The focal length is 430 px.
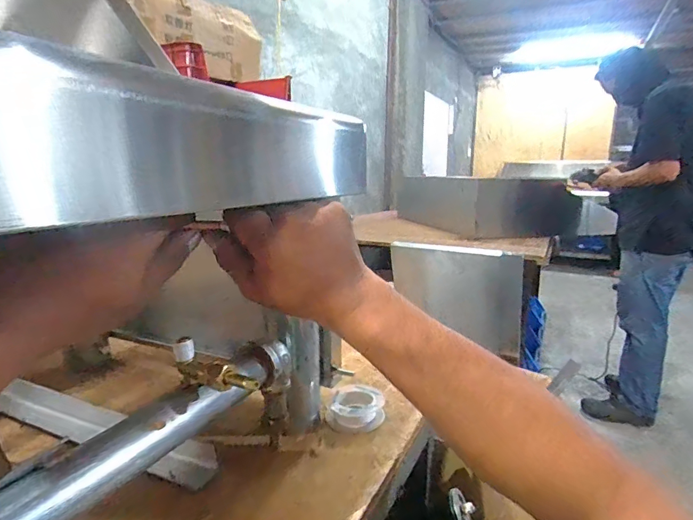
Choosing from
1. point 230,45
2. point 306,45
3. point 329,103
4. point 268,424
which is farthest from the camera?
point 329,103

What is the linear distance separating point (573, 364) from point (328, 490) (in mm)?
2221

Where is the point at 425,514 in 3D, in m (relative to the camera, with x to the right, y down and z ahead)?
(0.116, 0.373, 0.621)

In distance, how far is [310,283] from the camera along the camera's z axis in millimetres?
305

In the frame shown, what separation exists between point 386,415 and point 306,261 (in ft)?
0.733

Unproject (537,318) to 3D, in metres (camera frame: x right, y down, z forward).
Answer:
(1.063, 0.328, 2.334)

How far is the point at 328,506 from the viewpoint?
0.326 meters

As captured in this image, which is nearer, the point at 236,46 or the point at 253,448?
the point at 253,448

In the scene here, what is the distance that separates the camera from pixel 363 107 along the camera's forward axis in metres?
2.807

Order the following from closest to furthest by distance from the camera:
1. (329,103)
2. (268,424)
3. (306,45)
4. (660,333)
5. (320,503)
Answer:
(320,503) < (268,424) < (660,333) < (306,45) < (329,103)

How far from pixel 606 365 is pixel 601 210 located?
35.39 inches

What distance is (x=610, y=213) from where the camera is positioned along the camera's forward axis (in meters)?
1.974

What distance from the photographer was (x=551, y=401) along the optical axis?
0.306 metres

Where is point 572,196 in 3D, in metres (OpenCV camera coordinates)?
(1.112, -0.309, 2.057)

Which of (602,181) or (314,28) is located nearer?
(602,181)

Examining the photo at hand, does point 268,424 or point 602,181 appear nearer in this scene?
point 268,424

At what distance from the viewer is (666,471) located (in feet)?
5.349

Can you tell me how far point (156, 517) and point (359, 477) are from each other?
0.512 ft

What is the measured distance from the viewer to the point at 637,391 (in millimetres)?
1837

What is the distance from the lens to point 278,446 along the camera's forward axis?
1.275 ft

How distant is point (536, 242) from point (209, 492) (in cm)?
194.9

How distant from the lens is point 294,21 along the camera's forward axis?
203.2cm

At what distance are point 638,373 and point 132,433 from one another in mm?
2187
